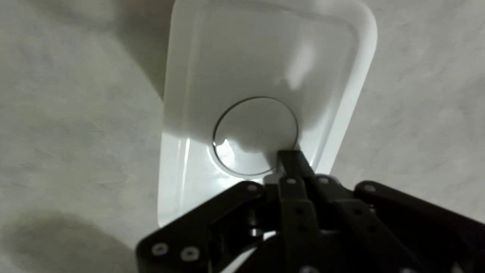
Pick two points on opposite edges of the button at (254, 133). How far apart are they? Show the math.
Real span: about 5.2 cm
Opposite edges: (224, 167), (283, 103)
Span in the image = sqrt((283 - 224)^2 + (167 - 103)^2) = 87 px
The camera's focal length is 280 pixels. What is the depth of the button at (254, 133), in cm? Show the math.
Distance from the camera = focal length * real span / span in the image = 280 * 5.2 / 87 = 16.7 cm
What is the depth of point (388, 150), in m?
0.397
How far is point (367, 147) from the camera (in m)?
0.387
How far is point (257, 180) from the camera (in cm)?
17.4
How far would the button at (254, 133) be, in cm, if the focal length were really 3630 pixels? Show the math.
Distance from the camera = focal length * real span / span in the image = 3630 * 5.2 / 87 = 217.0 cm
